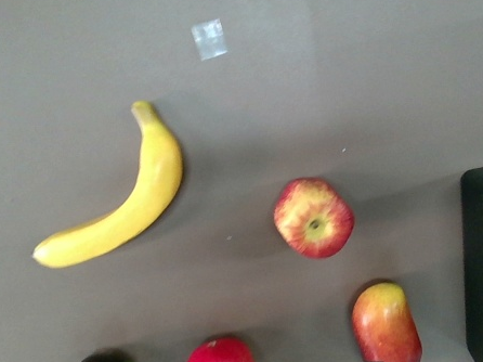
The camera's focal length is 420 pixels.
required jaw opening for the apple near x=313, y=219: 73mm
the apple near x=313, y=219 camera range: 367mm
